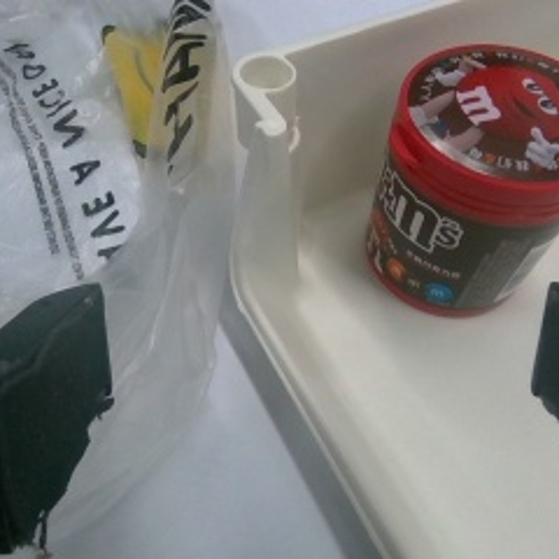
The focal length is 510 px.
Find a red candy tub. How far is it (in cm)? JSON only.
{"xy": [490, 178], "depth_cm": 13.6}
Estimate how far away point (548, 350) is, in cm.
9.1
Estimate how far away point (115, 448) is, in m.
0.156
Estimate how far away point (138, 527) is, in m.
0.155
